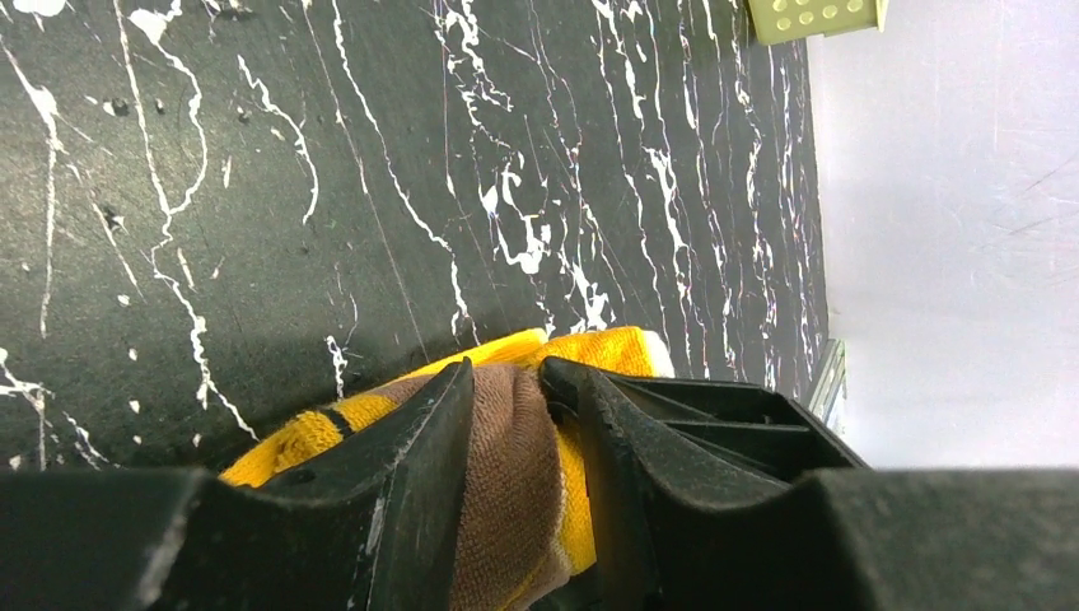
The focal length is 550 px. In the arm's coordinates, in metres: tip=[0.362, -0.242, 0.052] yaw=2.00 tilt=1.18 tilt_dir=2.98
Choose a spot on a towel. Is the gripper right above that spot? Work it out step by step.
Towel: at (526, 546)
Spot straight below the gripper: (485, 376)
Gap right in the image ≈ -0.007 m (measured parallel to the ground, though from here the point appears right of the landing spot)
Gap up in the image ≈ -0.041 m
Image right, in the arm's axes = (cos(yaw), sin(yaw)) = (cos(2.00), sin(2.00)) = (-0.416, 0.909)
Image up, in the arm's axes = (-sin(yaw), cos(yaw)) = (-0.909, -0.416)
Move = gap right × image right + gap up × image up = -0.007 × (-0.416, 0.909) + (-0.041) × (-0.909, -0.416) = (0.040, 0.011) m
Target = tip + move = (0.362, -0.242) + (0.040, 0.011) = (0.402, -0.231) m
Distance to move = √(0.040² + 0.011²) = 0.041 m
Lined up (within 0.02 m)? 0.041 ≥ 0.02, so no
